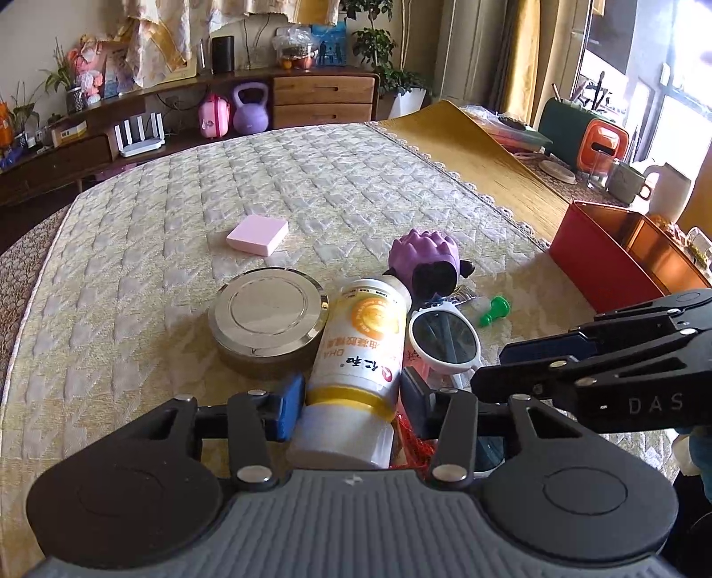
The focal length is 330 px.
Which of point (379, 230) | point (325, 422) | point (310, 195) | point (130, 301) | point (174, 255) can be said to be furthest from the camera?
point (310, 195)

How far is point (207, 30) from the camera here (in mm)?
1106

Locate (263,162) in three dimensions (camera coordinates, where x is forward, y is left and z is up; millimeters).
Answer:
(413, 120, 181)

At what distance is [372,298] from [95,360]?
19.6 centimetres

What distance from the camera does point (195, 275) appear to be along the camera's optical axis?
9.73 inches

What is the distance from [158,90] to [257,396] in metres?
1.70

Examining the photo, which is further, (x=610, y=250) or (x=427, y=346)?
(x=610, y=250)

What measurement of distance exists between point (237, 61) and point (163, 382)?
6.148 ft

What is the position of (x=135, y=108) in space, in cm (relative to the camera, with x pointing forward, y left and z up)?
(120.9, 109.4, 94.6)

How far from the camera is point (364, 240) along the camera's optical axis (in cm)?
29.6

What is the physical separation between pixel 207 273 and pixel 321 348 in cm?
14.4

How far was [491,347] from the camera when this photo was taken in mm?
217

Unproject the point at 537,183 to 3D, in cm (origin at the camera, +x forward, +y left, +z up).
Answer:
(46.1, -30.1, 18.3)

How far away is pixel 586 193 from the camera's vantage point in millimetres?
496

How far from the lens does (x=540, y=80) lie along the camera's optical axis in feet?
4.13

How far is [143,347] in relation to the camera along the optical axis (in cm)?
19.3

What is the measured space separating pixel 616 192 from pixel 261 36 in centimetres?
177.9

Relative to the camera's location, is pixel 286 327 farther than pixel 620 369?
Yes

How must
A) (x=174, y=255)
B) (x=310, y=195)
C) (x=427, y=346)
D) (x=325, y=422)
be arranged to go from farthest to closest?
(x=310, y=195) → (x=174, y=255) → (x=427, y=346) → (x=325, y=422)

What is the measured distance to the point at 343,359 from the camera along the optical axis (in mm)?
144

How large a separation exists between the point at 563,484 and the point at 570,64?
1.95m

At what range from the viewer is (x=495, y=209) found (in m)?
0.37

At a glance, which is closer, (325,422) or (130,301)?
(325,422)
